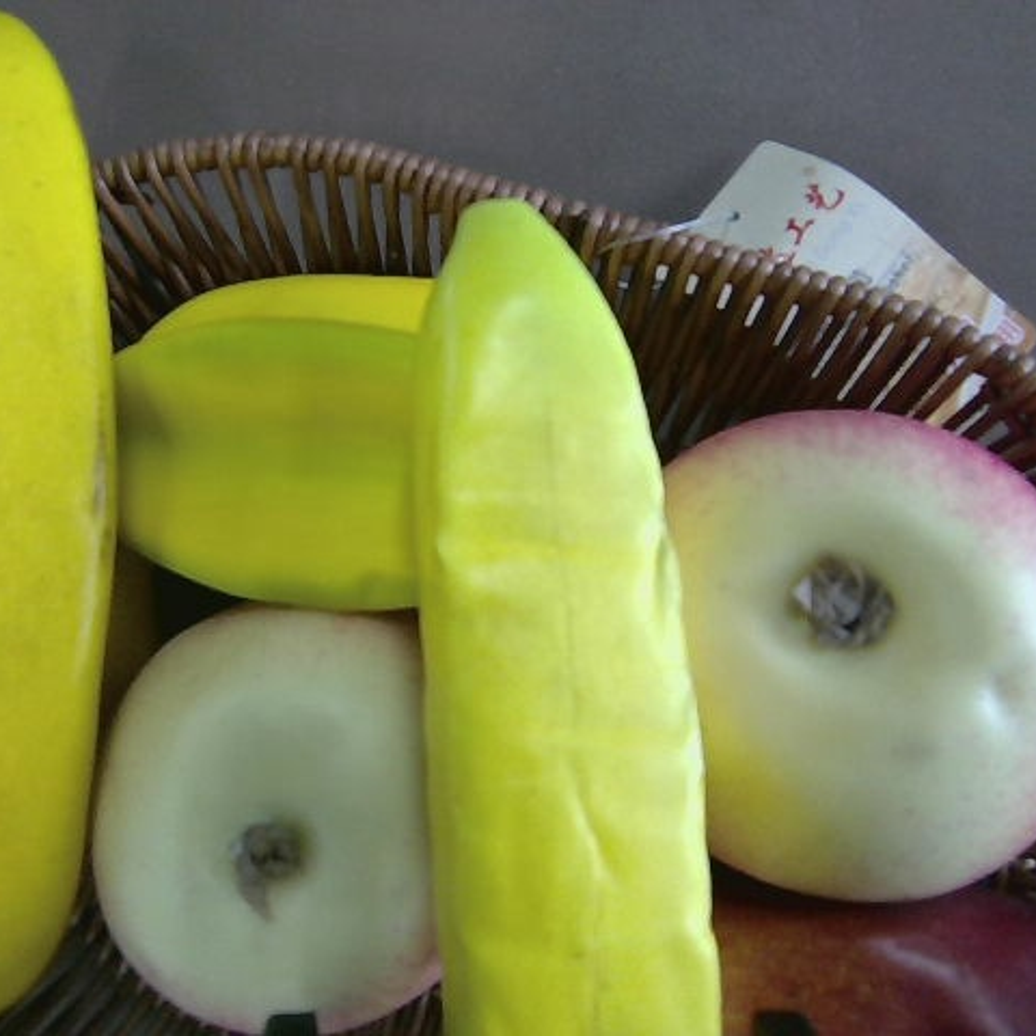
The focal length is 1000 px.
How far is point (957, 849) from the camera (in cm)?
14.2
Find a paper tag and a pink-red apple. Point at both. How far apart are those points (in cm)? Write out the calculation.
Paper tag: at (795, 206), depth ≈ 21.3 cm
Pink-red apple: at (896, 609), depth ≈ 14.0 cm
Difference across the image ≈ 8.0 cm
Depth difference = 21.3 - 14.0 = 7.3 cm
Straight-line distance = sqrt(difference across the image^2 + depth difference^2) = sqrt(8.0^2 + 7.3^2) = 10.8 cm
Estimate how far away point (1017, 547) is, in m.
0.140
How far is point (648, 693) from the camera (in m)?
0.124
